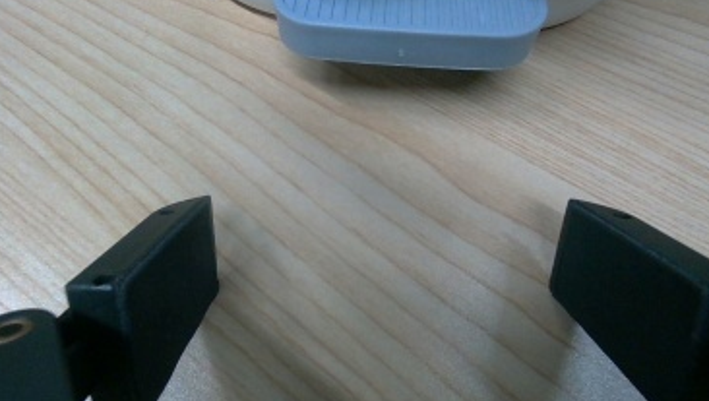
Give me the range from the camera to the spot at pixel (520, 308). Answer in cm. approx. 10.0 cm
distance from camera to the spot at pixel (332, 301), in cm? approx. 10.0 cm
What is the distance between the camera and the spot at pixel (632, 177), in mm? approx. 118 mm
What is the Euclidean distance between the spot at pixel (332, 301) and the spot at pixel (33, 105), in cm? approx. 11.0 cm
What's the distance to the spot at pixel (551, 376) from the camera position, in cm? approx. 9.3 cm
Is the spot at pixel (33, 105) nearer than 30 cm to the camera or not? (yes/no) yes
